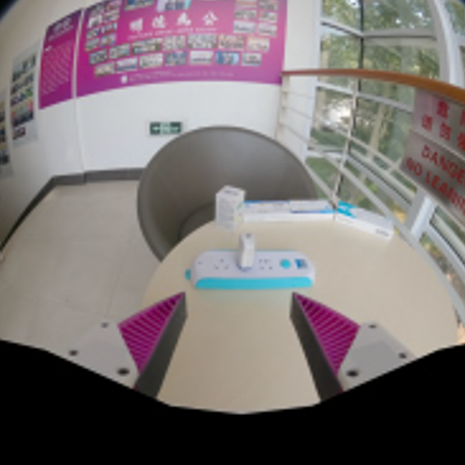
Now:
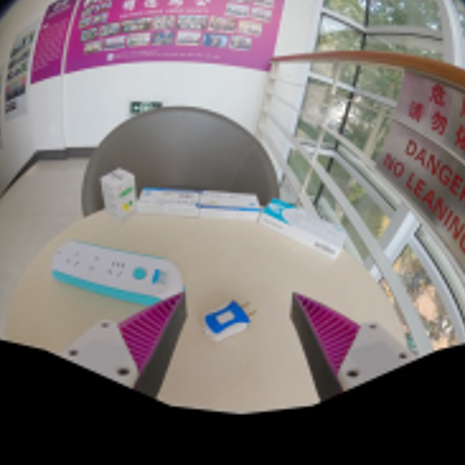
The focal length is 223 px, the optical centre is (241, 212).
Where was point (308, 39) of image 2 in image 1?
[313, 50]
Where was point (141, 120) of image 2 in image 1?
[183, 141]
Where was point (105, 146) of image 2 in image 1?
[153, 168]
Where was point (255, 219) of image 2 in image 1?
[332, 218]
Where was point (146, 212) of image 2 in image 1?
[250, 220]
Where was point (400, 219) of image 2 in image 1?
[416, 210]
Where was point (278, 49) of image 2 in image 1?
[286, 62]
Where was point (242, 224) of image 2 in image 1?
[324, 223]
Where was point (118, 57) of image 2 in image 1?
[132, 79]
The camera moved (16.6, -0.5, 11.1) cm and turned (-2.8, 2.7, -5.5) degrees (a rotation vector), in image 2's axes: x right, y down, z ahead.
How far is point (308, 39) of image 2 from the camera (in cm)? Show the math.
In image 1: (313, 50)
Lens distortion: too large to triangulate
Estimated depth ≈ 156.9 cm
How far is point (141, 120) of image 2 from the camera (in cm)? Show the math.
In image 1: (183, 141)
Lens distortion: too large to triangulate
Estimated depth ≈ 85.1 cm
